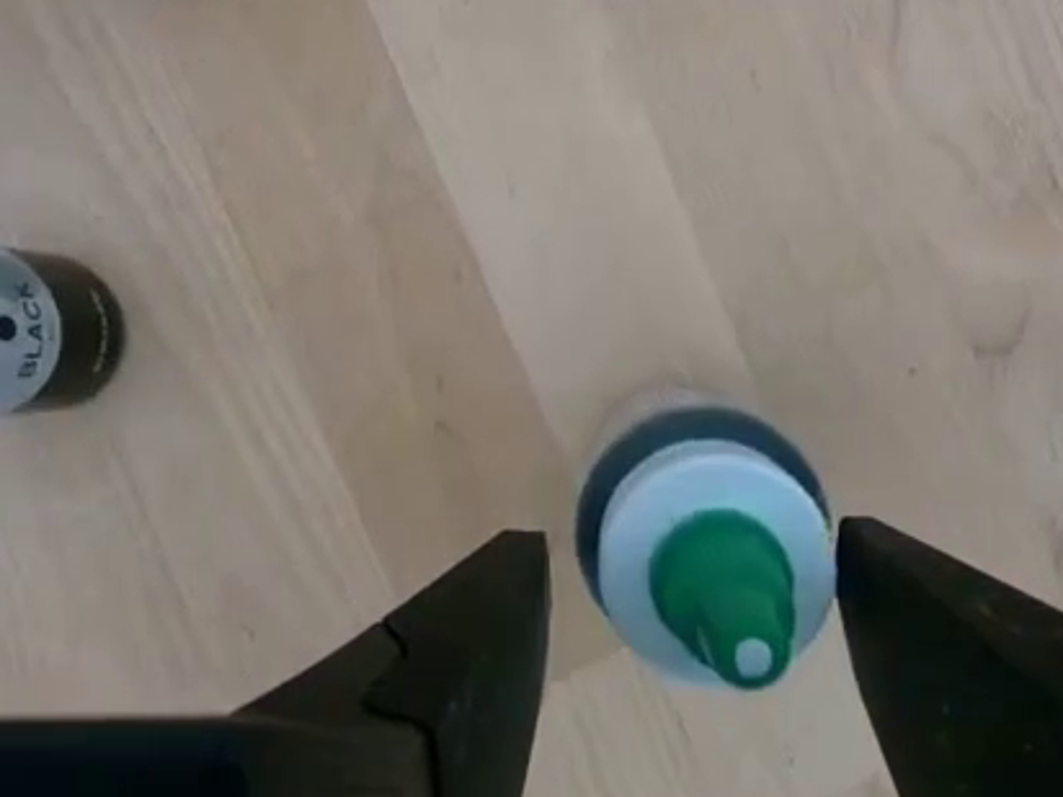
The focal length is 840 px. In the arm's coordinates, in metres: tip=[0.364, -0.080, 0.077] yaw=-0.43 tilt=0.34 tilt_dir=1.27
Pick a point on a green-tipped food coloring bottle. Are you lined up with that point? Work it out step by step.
Green-tipped food coloring bottle: pixel (713, 558)
Where the gripper would land: (698, 546)
Gap right in the image ≈ 0.000 m
Gap up in the image ≈ 0.003 m
Image right, in the arm's axes = (cos(yaw), sin(yaw)) = (cos(-0.43), sin(-0.43)) = (0.909, -0.417)
Image up, in the arm's axes = (-sin(yaw), cos(yaw)) = (0.417, 0.909)
Move = gap right · image right + gap up · image up = 0.000 · (0.909, -0.417) + 0.003 · (0.417, 0.909) = (0.001, 0.003) m
New position = tip + move = (0.364, -0.080) + (0.001, 0.003) = (0.365, -0.077) m
Length of the move = √(0.001² + 0.003²) = 0.003 m
Lined up (within 0.02 m)? 0.003 < 0.02, so yes
